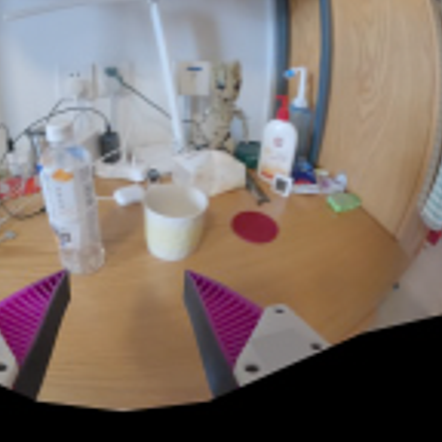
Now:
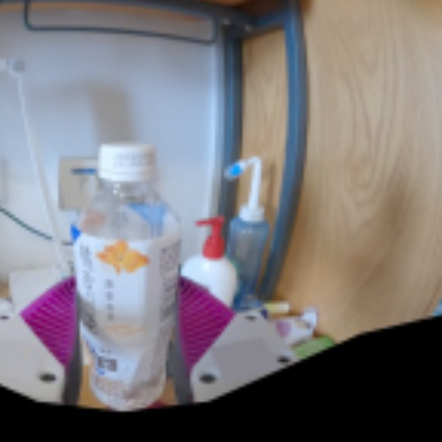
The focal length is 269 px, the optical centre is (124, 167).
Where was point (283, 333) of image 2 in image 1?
[326, 186]
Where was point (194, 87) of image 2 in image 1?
[258, 18]
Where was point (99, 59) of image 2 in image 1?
out of view
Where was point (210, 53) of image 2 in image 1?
out of view
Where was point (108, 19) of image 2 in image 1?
out of view
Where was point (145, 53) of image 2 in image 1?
out of view
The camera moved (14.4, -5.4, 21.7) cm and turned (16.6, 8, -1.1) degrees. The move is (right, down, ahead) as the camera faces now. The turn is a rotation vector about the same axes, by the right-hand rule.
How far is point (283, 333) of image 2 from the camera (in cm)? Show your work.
Same point in image 1: (326, 186)
Lens distortion: too large to triangulate
Depth by eye ≈ 29.0 cm
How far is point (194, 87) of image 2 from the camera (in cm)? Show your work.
Same point in image 1: (258, 18)
Lens distortion: too large to triangulate
Depth by eye ≈ 51.1 cm
